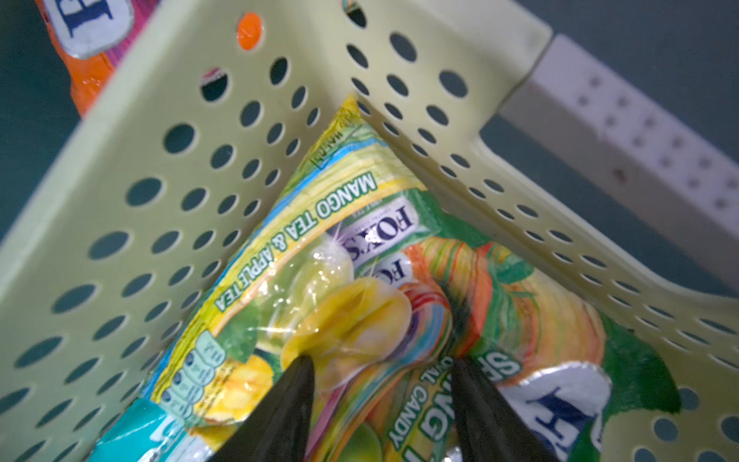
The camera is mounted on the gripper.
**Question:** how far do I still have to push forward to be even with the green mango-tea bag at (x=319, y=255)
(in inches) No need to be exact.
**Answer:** Still 1 inch.

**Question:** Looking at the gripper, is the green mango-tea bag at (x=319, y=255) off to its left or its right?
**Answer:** Pretty sure it's left.

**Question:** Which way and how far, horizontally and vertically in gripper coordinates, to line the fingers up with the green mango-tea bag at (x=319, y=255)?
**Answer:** Shift 2.4 cm left and 3.2 cm up.

